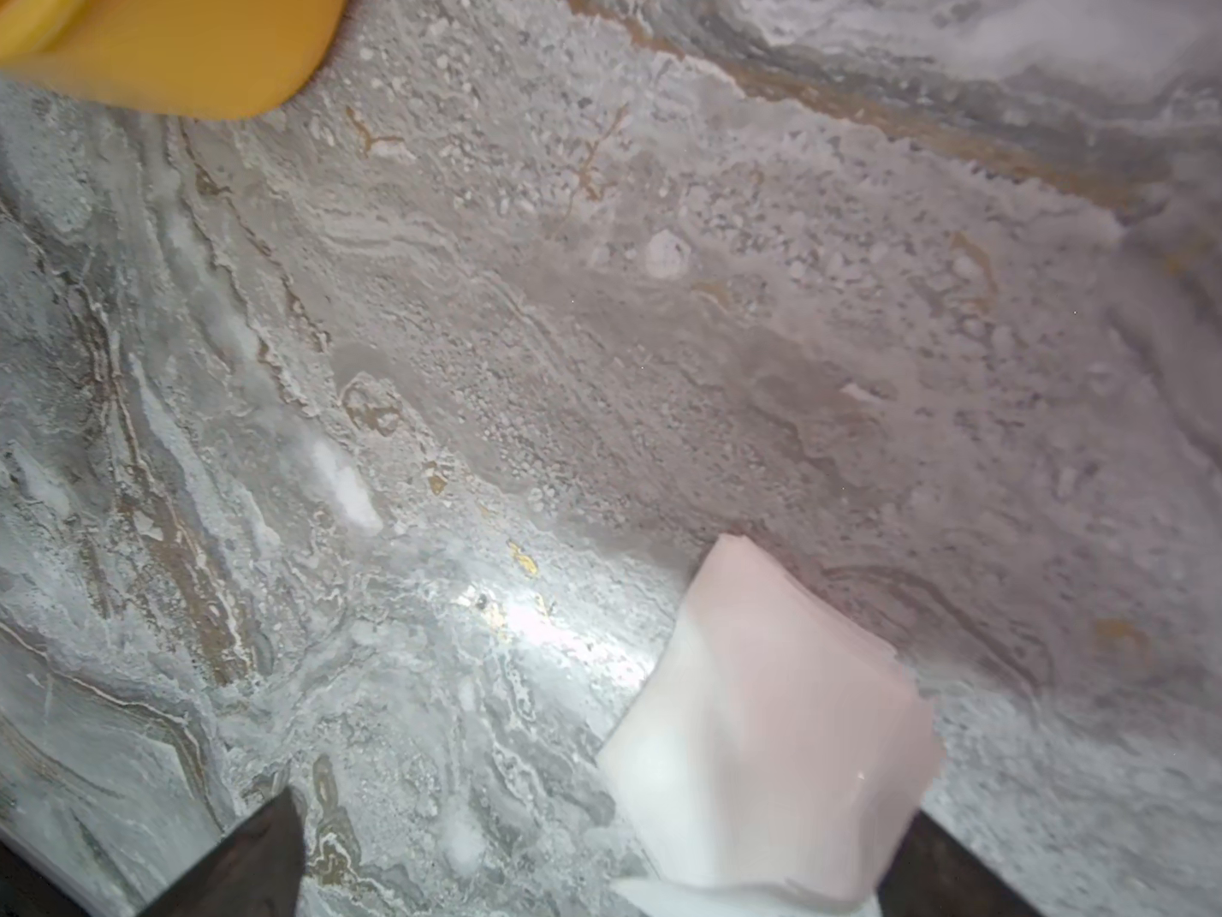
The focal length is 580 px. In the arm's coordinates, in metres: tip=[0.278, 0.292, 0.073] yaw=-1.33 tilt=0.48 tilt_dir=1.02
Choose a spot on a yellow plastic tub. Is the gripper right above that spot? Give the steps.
Yellow plastic tub: at (174, 55)
Going straight down, the gripper lands at: (656, 685)
Error right in the picture ~ -0.104 m
Error up in the picture ~ 0.137 m
Picture right, in the arm's axes = (cos(yaw), sin(yaw)) = (cos(-1.33), sin(-1.33)) = (0.238, -0.971)
Picture up, in the arm's axes = (-sin(yaw), cos(yaw)) = (0.971, 0.238)
Move = error right * picture right + error up * picture up = -0.104 * (0.238, -0.971) + 0.137 * (0.971, 0.238) = (0.108, 0.134) m
Goal = tip + move = (0.278, 0.292) + (0.108, 0.134) = (0.386, 0.426) m
Length of the move = sqrt(0.108**2 + 0.134**2) = 0.172 m
Lined up (within 0.02 m)? 0.172 >= 0.02, so no
